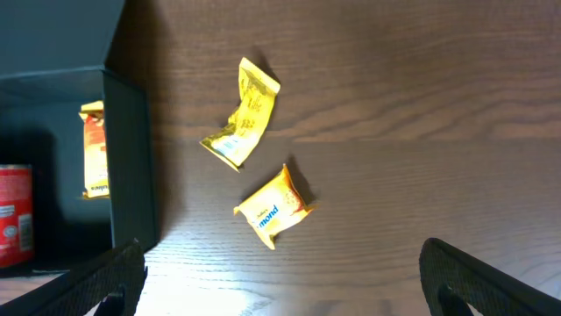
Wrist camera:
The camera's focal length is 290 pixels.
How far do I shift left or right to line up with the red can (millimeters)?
left 269 mm
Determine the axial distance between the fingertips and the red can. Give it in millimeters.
168 mm
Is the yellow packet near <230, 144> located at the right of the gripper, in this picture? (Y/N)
N
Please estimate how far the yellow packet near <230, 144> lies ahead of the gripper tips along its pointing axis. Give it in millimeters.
200 mm
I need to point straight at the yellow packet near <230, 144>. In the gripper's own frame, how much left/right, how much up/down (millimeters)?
left 50 mm; down 39 mm
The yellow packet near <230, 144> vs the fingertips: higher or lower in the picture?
higher
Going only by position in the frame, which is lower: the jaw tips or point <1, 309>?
point <1, 309>
